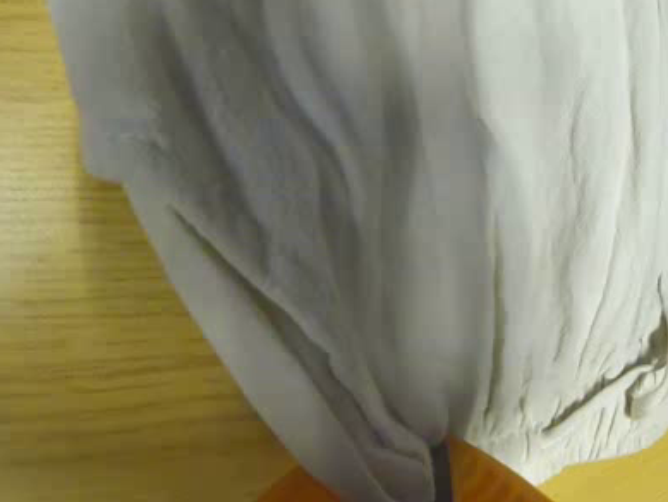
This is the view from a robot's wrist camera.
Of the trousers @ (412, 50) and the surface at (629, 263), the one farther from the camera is the surface at (629, 263).
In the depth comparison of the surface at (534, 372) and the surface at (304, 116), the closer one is the surface at (304, 116).
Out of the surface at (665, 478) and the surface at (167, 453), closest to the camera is the surface at (167, 453).
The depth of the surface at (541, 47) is 14.6 cm.
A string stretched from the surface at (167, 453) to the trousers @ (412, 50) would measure 13.0 cm.
